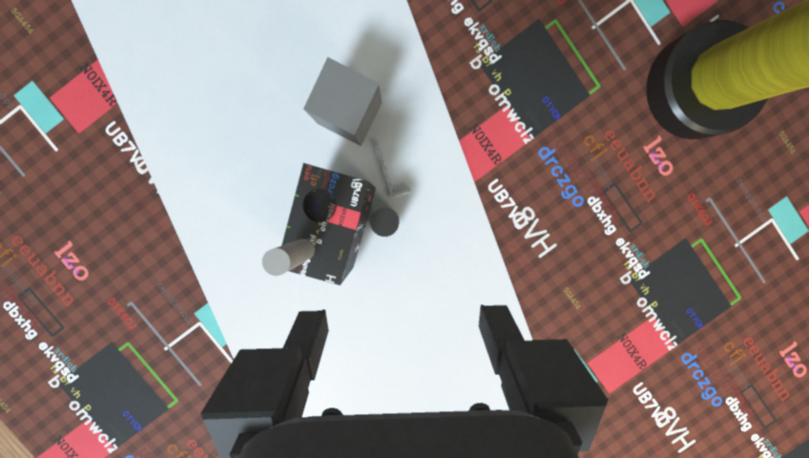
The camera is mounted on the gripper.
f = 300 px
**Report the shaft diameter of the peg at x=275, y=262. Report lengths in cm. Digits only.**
1.5

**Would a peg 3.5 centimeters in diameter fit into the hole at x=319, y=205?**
no

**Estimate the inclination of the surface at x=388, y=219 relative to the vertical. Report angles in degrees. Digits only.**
90

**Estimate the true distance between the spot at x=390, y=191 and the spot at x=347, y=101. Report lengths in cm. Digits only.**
7.8

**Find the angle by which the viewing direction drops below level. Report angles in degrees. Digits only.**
86

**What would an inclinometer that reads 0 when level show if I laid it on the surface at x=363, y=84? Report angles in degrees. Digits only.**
0

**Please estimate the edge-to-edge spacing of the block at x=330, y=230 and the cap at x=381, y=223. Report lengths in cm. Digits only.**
0.5

